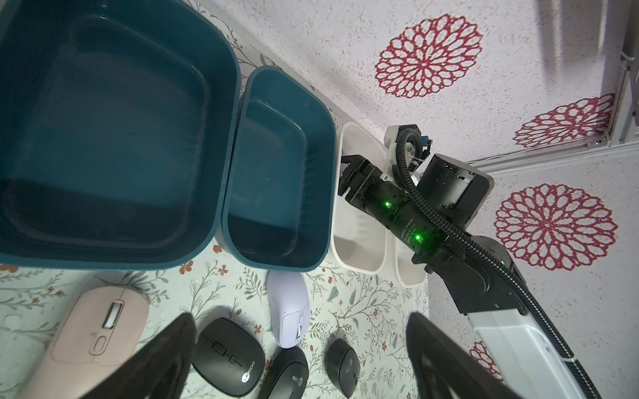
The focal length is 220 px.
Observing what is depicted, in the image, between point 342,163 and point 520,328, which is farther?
point 342,163

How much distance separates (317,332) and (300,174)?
0.25m

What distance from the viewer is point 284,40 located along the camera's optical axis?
0.40m

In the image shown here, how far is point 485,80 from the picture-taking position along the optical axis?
432mm

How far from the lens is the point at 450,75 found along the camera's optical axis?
1.411ft

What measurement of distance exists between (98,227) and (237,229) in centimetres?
14.1

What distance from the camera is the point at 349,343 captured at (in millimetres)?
422

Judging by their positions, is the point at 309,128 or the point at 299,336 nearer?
the point at 299,336

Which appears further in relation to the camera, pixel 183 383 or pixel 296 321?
pixel 296 321

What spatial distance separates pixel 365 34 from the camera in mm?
374

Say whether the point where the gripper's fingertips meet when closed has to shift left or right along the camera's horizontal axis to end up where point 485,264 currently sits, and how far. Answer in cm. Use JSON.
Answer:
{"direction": "right", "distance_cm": 18.7}

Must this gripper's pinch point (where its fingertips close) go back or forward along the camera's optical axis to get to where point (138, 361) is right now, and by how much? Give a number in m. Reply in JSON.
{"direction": "back", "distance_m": 0.036}

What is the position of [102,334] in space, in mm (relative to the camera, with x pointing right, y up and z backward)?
(-164, -105, -181)

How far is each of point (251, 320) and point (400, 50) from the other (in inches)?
18.78

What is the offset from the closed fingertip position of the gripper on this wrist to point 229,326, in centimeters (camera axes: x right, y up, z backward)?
(-8.8, -9.1, -16.6)

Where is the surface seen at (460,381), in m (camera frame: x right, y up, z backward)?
(0.047, -0.051, -0.066)

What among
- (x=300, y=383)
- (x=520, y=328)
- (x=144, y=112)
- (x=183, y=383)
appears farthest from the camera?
(x=300, y=383)

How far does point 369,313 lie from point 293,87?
0.44 metres

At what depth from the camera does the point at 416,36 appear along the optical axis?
14.47 inches

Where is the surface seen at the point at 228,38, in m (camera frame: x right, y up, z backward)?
(-0.113, 0.225, -0.336)

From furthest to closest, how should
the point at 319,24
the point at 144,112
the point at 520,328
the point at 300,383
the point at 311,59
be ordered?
the point at 311,59, the point at 319,24, the point at 300,383, the point at 144,112, the point at 520,328

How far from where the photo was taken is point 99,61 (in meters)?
0.23

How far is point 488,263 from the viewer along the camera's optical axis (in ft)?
0.74

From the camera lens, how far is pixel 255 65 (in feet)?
1.19

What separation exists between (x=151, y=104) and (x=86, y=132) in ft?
0.23

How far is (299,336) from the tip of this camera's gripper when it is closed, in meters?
0.26

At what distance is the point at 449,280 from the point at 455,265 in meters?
0.02
